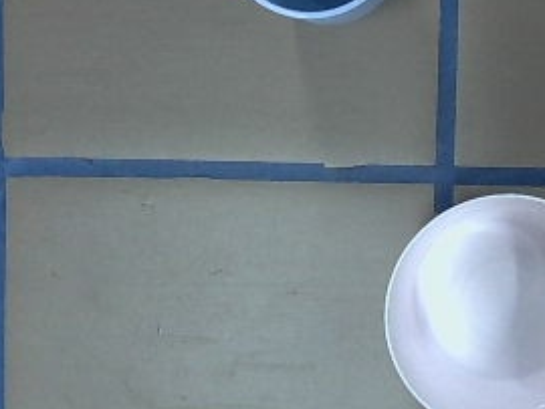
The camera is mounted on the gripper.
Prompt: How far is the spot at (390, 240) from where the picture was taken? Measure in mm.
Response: 486

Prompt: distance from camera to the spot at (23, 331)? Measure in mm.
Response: 526

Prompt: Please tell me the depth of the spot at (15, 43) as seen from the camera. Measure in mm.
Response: 513

